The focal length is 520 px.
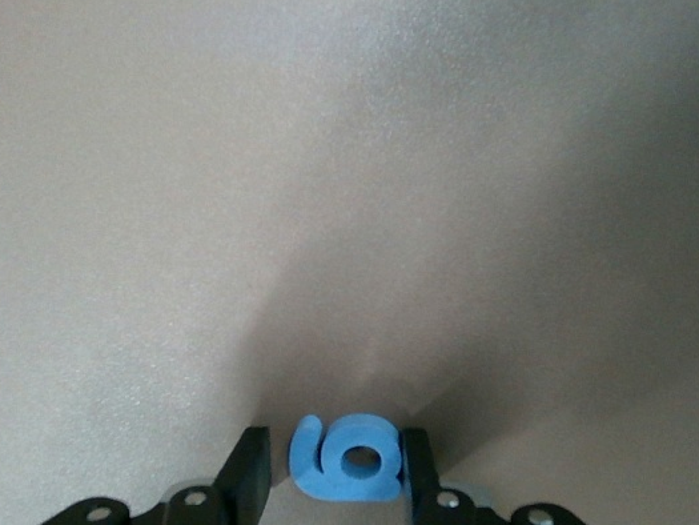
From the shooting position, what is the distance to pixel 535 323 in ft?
0.492

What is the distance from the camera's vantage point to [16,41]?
0.149 meters

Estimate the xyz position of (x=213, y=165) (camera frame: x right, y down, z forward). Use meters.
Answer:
(-0.039, -0.028, 0.150)

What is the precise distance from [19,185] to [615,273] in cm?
17.6

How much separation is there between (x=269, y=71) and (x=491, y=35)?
6.3 centimetres

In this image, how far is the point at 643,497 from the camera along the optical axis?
0.153 metres

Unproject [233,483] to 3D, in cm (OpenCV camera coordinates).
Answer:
(-2.8, 5.4, 12.5)

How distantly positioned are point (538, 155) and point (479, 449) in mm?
89

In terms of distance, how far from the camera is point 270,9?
146 millimetres

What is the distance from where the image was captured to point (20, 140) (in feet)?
0.496

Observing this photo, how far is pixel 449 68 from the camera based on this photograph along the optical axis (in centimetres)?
14.5

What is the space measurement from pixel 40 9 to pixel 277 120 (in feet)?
0.238

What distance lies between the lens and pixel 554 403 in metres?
0.152

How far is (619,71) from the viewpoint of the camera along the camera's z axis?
0.143 m

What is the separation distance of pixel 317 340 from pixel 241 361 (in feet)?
0.078

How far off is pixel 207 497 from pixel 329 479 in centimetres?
4.4

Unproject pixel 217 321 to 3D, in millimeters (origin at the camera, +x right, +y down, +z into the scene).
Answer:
(-39, 18, 154)

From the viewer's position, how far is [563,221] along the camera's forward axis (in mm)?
147
